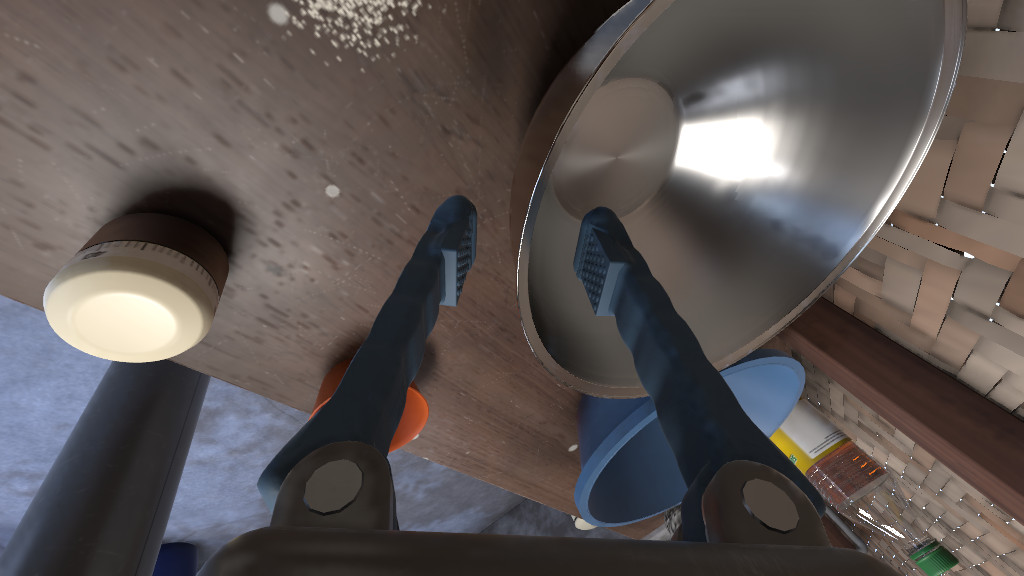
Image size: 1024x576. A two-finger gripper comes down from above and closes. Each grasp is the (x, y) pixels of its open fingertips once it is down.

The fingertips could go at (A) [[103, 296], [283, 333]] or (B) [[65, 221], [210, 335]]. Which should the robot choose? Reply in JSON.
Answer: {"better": "B", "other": "finger_hits_object"}

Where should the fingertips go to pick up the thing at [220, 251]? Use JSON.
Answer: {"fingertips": [[38, 249], [237, 313]]}

